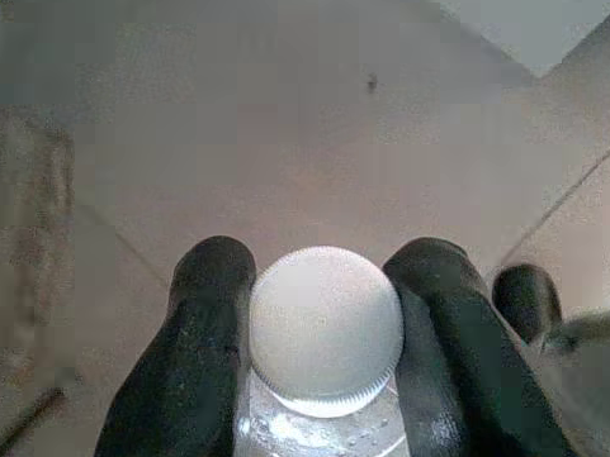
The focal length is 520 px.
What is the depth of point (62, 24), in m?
0.821
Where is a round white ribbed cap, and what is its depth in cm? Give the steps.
Position in the image: (324, 305)
Edge pixels: (326, 247), (326, 417)
Apparent span = 417 - 247 = 170 px
Actual span ≈ 2.9 cm
Distance from the camera = focal length · actual span / apparent span = 520 · 2.9 / 170 = 8.9 cm
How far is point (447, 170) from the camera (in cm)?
59.4
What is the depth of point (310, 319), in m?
0.087
